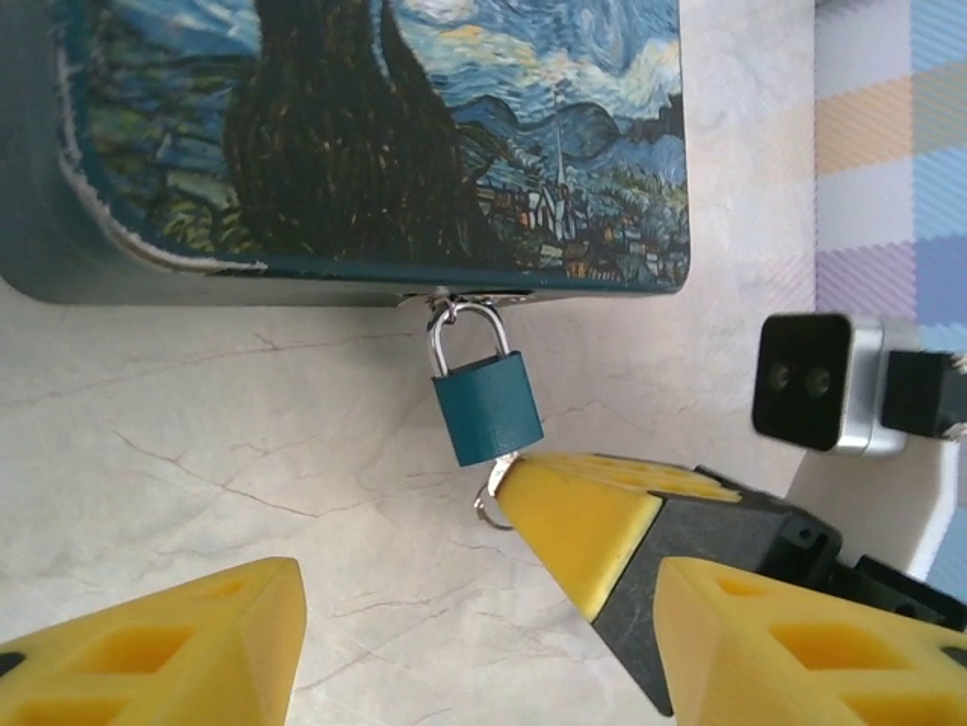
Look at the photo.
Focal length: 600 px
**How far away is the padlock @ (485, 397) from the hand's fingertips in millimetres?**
about 64 mm

